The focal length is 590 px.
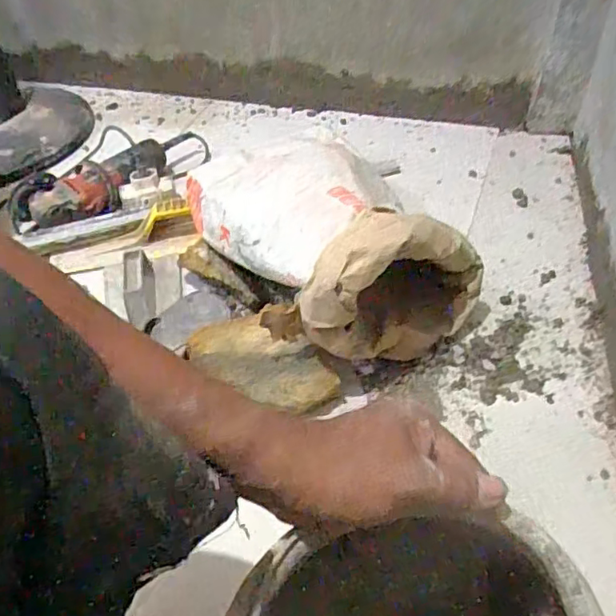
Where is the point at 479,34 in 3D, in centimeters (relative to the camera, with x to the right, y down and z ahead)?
(30.1, -47.9, 104.0)

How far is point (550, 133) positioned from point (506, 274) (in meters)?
0.387

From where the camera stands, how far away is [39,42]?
50.09 inches

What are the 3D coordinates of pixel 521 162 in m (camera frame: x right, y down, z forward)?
(0.372, -0.254, 1.034)

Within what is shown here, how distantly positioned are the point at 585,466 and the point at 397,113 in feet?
2.567

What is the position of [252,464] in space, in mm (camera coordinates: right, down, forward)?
(-30, 85, 321)

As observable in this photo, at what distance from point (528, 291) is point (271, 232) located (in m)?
0.364

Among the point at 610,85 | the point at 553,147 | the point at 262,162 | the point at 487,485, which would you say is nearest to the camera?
the point at 487,485

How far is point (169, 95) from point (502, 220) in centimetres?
79.9

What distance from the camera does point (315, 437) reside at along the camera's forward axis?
33.0 centimetres

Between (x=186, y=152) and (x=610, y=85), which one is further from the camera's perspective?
(x=186, y=152)

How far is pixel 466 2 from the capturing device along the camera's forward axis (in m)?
1.010

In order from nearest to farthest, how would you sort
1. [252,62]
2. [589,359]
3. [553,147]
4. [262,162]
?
[589,359] → [262,162] → [553,147] → [252,62]

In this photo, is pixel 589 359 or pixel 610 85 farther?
pixel 610 85

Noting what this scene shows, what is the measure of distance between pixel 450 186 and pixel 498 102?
0.216 meters

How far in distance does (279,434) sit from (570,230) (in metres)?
0.714

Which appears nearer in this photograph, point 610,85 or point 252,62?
point 610,85

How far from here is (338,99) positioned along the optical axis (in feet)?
3.902

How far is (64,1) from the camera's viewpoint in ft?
3.755

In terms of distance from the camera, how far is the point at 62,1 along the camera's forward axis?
114.2cm

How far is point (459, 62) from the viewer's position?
107.9cm

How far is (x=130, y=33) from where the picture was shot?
1.203m

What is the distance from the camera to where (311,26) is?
43.91 inches
